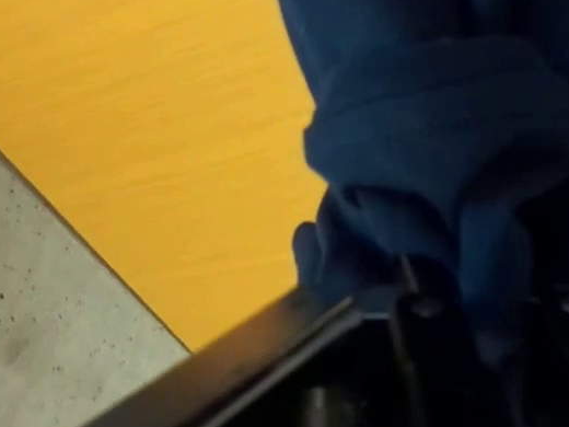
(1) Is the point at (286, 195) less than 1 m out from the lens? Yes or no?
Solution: Yes
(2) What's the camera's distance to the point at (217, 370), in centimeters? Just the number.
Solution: 11.0
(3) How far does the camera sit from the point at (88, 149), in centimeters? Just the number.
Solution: 58.0
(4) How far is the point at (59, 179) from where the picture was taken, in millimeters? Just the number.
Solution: 609
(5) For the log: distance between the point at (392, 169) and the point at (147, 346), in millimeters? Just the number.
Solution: 587
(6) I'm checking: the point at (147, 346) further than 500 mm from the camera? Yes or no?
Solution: Yes
